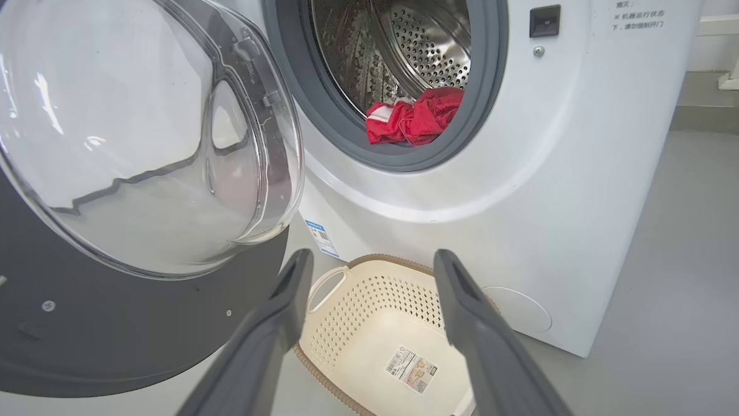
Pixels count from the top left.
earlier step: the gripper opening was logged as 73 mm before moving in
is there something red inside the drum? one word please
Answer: yes
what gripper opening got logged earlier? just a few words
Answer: 73 mm
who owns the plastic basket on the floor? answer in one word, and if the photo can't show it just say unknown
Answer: unknown
Who is nearer to the camera, pixel column 679, row 59 or the basket @ column 364, row 308?
Answer: Looks like pixel column 679, row 59.
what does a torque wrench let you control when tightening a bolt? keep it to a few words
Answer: how tight the bolt gets
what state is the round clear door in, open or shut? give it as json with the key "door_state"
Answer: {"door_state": "open"}
